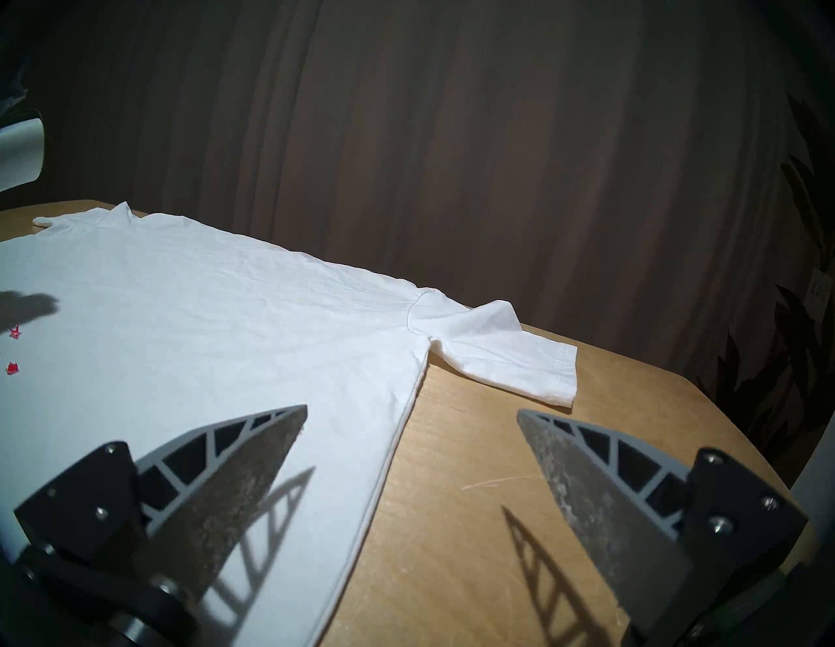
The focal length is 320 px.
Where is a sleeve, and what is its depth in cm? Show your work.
Location: (494, 333)
Edge pixels: (408, 314), (575, 367)
Size in pixels = sqrt((575 - 408)**2 + (367 - 314)**2) = 175 px
Physical size ~ 17.8 cm
Depth = focal length * physical size / size in pixels = 320 * 17.8 / 175 = 32.5 cm
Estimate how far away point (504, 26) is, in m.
0.772
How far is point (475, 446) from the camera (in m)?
0.171
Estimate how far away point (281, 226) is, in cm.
107.9
